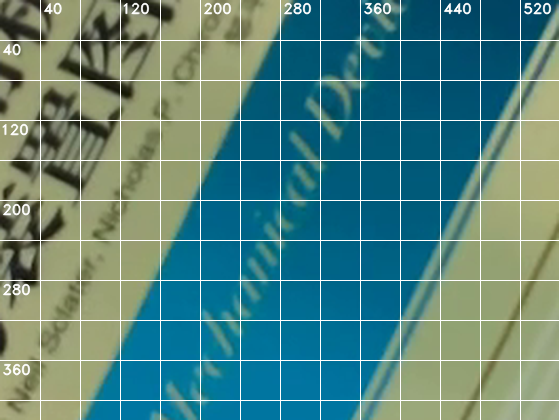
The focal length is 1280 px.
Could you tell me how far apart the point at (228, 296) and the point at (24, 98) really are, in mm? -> 58
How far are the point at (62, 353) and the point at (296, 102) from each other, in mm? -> 54
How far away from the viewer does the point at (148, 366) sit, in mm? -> 196
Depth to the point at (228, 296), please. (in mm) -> 192
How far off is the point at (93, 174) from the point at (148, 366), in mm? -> 35
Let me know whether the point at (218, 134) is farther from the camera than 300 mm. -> No
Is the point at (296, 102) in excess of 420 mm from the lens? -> No
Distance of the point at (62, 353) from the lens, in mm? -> 205
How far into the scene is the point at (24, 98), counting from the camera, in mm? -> 225
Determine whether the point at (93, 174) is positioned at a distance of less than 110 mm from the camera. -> No
